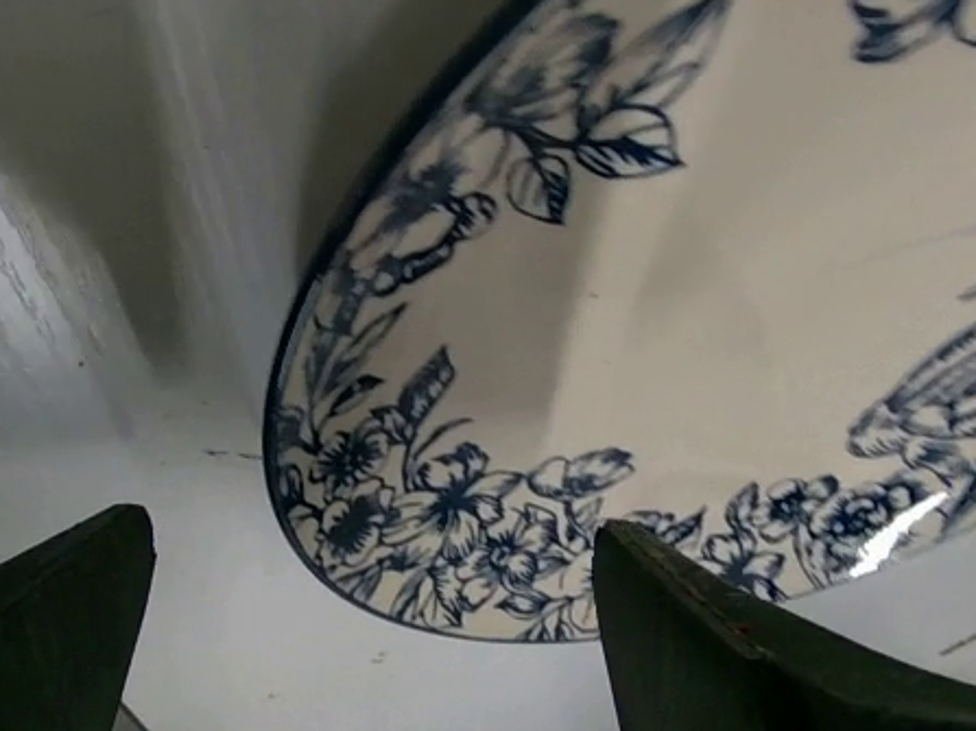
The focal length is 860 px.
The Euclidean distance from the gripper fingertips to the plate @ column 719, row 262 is 0.076m.
